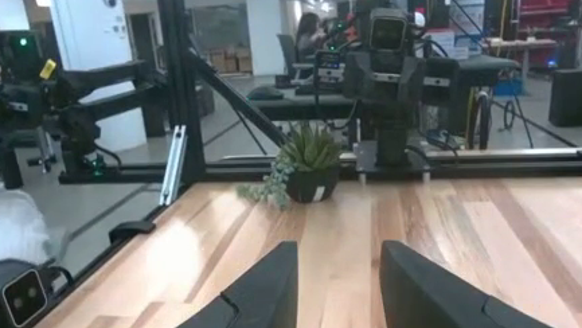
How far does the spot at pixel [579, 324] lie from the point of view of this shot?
approx. 35.9 cm
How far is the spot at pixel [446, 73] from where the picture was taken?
approx. 57.4 cm
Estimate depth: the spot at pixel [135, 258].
approx. 53.5 cm
